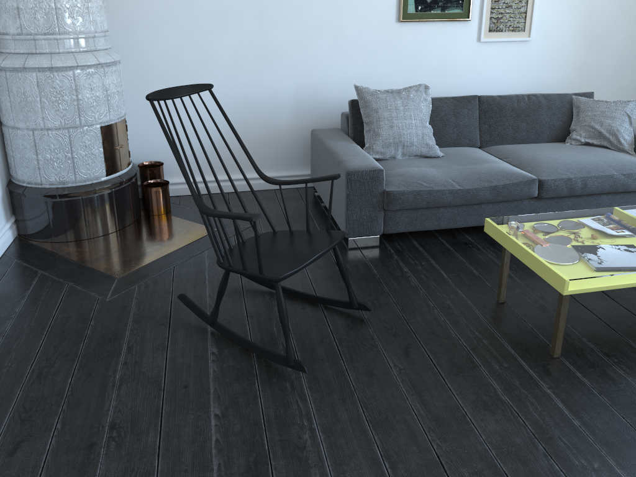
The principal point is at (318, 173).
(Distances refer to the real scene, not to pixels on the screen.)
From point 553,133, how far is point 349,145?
1.61 meters

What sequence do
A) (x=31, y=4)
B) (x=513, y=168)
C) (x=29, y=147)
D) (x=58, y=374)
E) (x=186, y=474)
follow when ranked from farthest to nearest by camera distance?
(x=513, y=168), (x=29, y=147), (x=31, y=4), (x=58, y=374), (x=186, y=474)

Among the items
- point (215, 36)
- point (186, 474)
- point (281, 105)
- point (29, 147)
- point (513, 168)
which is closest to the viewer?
point (186, 474)

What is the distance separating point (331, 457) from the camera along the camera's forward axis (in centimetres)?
173

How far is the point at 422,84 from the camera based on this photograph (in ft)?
12.1

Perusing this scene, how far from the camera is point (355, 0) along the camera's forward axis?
12.7ft

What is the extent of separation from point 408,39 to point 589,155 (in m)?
1.48

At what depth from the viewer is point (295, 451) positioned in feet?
5.74

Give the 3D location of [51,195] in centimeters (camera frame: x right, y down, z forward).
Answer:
(-153, 13, 314)

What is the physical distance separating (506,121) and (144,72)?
256cm

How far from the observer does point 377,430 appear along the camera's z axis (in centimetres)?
183

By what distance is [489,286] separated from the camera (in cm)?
275

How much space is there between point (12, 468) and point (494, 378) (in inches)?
65.5

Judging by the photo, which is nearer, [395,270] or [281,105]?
[395,270]

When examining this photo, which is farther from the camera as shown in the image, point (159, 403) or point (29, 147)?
point (29, 147)

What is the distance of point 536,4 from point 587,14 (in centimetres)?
47

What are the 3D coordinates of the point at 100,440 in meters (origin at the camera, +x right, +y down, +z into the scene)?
(-0.71, 0.88, 1.79)

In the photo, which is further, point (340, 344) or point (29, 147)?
point (29, 147)

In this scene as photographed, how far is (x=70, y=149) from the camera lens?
123 inches

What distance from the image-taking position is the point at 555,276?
2.06m

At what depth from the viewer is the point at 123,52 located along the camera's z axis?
12.0ft

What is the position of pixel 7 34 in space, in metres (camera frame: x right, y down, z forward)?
(-1.69, -0.75, 2.97)

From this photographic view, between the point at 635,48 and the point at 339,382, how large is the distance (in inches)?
153
